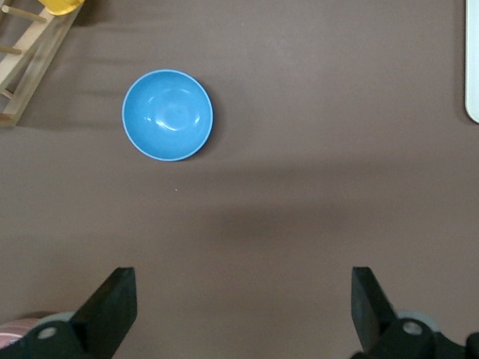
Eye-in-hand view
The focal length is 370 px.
L/R offset from the fingertips to the blue bowl at column 167, row 106: left 14.8 cm
Image vertical correction to aim the gripper at the blue bowl at column 167, row 106: up
